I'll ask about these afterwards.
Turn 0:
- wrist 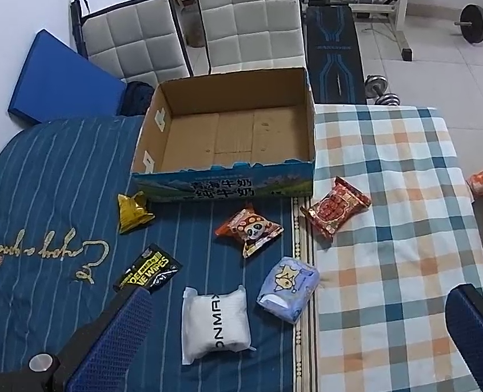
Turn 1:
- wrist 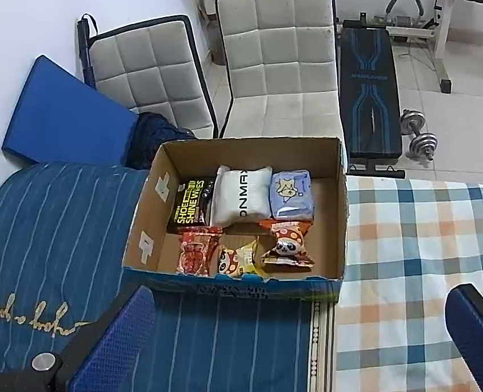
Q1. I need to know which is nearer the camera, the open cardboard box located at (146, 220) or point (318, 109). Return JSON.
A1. {"estimate": "open cardboard box located at (146, 220)"}

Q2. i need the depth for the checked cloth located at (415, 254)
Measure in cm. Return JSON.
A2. {"estimate_cm": 59.6}

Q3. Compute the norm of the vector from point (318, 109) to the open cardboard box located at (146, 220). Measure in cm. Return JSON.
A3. {"estimate_cm": 81.4}

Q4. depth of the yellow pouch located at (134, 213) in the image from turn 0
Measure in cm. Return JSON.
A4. {"estimate_cm": 63.5}

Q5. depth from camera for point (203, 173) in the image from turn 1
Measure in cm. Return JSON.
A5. {"estimate_cm": 77.8}

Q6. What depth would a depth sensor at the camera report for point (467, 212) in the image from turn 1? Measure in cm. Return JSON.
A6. {"estimate_cm": 61.4}

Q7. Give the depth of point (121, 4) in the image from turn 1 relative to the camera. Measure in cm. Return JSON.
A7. {"estimate_cm": 113.2}

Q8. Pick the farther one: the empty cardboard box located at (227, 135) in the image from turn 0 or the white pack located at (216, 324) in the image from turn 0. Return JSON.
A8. {"estimate": "empty cardboard box"}

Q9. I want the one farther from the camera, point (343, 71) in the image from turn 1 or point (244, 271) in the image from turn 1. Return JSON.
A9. {"estimate": "point (343, 71) in the image from turn 1"}

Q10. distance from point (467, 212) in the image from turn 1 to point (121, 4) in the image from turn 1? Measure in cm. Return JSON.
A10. {"estimate_cm": 130.4}

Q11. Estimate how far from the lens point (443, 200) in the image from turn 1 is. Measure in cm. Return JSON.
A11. {"estimate_cm": 64.1}

